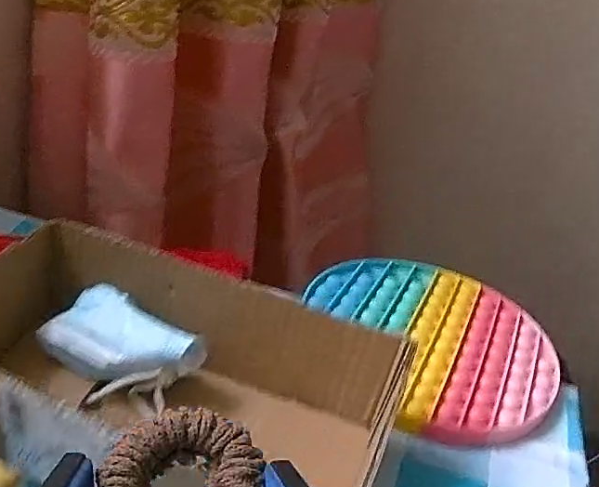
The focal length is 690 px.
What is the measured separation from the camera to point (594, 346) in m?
1.178

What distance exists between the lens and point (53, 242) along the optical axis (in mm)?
402

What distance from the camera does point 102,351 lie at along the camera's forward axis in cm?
35.9

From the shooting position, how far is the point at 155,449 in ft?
0.462

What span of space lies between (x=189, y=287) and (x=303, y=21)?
458 millimetres

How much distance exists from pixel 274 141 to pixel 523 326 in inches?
15.00

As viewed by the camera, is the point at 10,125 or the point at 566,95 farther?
the point at 566,95

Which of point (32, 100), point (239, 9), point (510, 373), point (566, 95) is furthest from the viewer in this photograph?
point (566, 95)

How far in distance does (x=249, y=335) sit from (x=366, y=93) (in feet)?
2.423

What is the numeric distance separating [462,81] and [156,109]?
644mm

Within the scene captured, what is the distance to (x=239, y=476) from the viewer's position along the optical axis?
137 mm

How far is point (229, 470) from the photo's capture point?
138mm

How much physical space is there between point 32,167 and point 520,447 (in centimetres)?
54.2

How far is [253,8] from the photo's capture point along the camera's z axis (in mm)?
604

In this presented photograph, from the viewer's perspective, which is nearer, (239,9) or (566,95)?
(239,9)

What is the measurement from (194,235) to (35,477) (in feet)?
1.375

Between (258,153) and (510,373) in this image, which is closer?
(510,373)

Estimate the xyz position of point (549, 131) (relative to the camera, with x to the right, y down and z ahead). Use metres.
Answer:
(0.407, -0.184, 1.061)

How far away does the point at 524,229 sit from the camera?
3.721 feet

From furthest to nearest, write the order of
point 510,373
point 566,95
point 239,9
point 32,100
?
point 566,95
point 32,100
point 239,9
point 510,373

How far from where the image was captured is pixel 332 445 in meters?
0.375

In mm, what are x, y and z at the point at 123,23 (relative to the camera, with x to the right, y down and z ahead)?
(-133, -176, 515)

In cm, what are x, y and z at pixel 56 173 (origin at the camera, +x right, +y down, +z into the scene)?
(-24.8, -7.5, 68.0)
